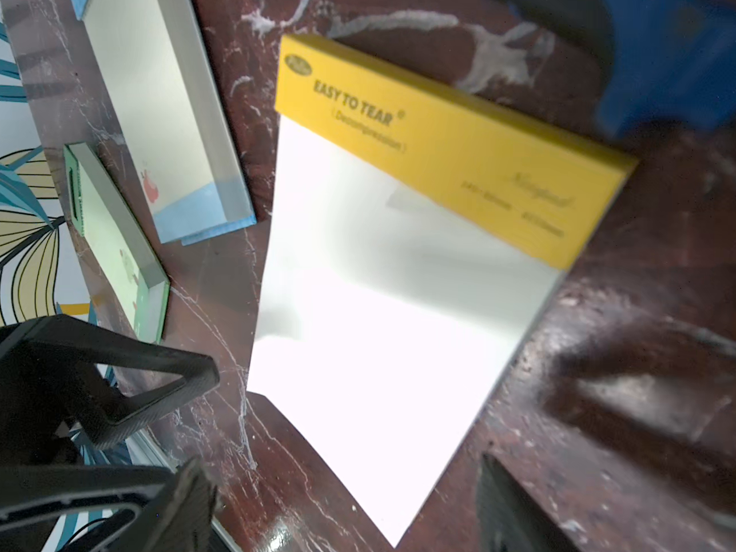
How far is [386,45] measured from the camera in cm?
10.4

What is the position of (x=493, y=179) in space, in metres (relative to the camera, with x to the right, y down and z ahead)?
(0.026, -0.019, 0.081)

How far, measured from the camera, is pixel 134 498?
120mm

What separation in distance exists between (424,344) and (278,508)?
0.210 meters

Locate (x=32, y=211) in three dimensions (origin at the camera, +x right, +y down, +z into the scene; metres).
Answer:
(-0.456, -0.082, 0.484)

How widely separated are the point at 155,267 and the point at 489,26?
0.868 ft

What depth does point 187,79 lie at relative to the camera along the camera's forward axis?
150mm

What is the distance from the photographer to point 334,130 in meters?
0.103

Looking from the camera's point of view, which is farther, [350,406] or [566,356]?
[350,406]

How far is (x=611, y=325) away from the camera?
0.091 metres

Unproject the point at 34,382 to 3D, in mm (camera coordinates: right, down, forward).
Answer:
(-146, 43, 159)

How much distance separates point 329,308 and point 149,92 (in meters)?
0.133

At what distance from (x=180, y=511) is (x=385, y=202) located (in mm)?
81

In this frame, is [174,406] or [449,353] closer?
[449,353]

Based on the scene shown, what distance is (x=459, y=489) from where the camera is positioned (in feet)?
0.459

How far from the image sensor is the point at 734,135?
0.226 feet

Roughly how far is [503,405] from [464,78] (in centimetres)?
8.4

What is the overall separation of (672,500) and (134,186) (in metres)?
0.313

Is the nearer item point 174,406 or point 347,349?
point 347,349

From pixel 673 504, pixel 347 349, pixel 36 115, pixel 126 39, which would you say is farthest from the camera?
pixel 36 115

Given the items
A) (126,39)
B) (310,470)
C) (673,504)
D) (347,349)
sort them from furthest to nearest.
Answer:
(310,470)
(126,39)
(347,349)
(673,504)

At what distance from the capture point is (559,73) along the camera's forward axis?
0.267 ft

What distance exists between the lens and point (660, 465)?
94 millimetres
